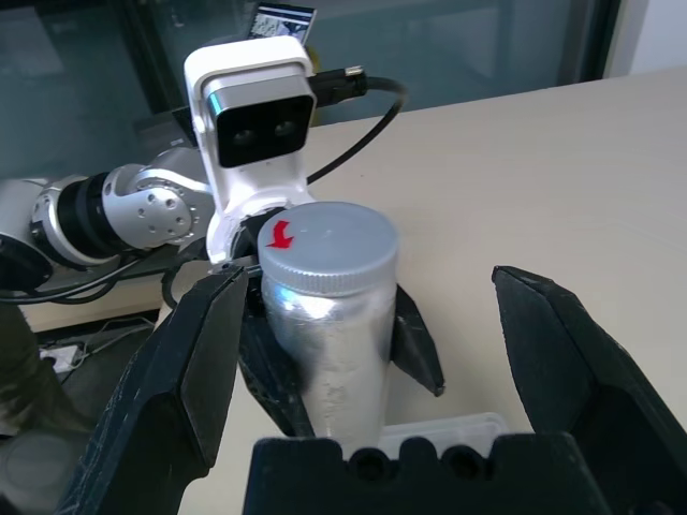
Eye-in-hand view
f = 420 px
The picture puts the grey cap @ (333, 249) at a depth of 0.14 metres.
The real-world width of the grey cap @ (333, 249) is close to 0.05 metres.
